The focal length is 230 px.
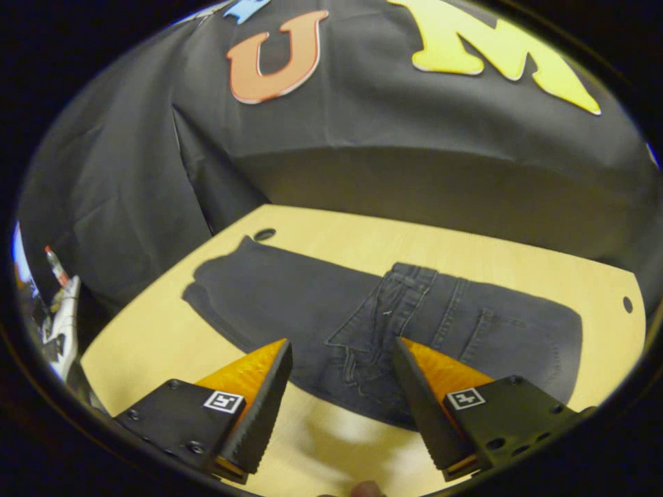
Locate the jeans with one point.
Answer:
(380, 324)

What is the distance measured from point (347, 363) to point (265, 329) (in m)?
0.11

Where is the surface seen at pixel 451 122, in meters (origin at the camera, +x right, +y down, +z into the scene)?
(0.194, -0.239, 0.273)

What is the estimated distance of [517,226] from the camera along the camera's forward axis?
1.049 ft

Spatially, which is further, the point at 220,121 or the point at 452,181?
the point at 220,121

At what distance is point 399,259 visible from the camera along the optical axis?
37.0 centimetres

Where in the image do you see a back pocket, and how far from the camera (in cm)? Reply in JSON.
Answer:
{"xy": [505, 338], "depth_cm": 17.0}

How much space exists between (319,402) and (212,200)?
805 millimetres

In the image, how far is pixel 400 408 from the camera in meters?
0.14

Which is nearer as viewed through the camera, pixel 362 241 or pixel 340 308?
pixel 340 308

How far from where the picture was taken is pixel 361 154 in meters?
0.40

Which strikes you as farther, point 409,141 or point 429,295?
point 409,141

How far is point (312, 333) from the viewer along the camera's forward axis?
0.24 meters

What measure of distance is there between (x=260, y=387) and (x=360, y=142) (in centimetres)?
43.4

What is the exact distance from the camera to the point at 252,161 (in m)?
0.55

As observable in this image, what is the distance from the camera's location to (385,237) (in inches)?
17.04

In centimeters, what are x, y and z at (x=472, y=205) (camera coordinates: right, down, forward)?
(26.4, -9.4, 35.2)

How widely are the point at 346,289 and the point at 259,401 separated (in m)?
0.23

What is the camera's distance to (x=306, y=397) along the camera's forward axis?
0.18 metres
